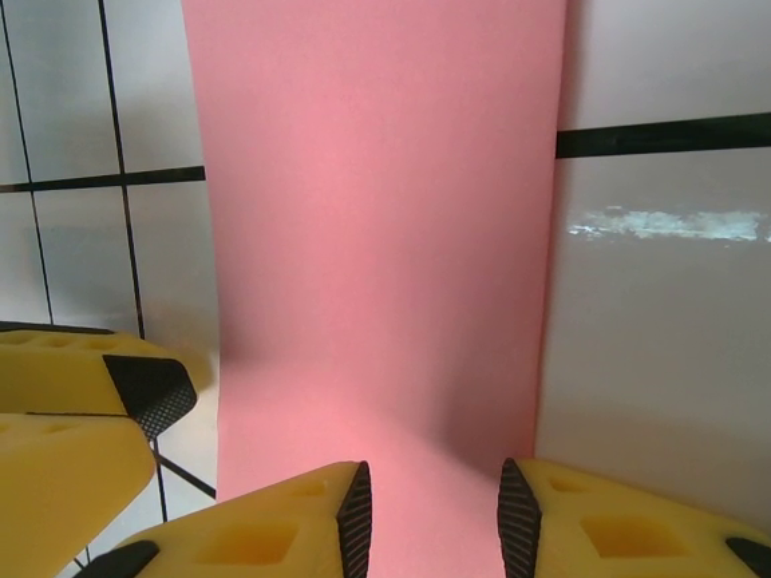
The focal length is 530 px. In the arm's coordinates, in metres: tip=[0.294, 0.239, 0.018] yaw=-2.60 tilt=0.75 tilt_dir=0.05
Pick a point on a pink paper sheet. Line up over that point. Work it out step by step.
Pink paper sheet: at (379, 99)
Going straight down, the gripper lands at: (468, 468)
Offset right in the image ≈ -0.017 m
Offset up in the image ≈ 0.070 m
Image right, in the arm's axes = (cos(yaw), sin(yaw)) = (cos(-2.60), sin(-2.60)) = (-0.857, -0.516)
Image up, in the arm's axes = (-sin(yaw), cos(yaw)) = (0.516, -0.857)
Move = offset right × image right + offset up × image up = -0.017 × (-0.857, -0.516) + 0.070 × (0.516, -0.857) = (0.051, -0.051) m
Goal = tip + move = (0.294, 0.239) + (0.051, -0.051) = (0.345, 0.188) m
Distance to move = √(0.051² + (-0.051)²) = 0.072 m
Lined up before moving (within 0.02 m)? 0.072 ≥ 0.02, so no
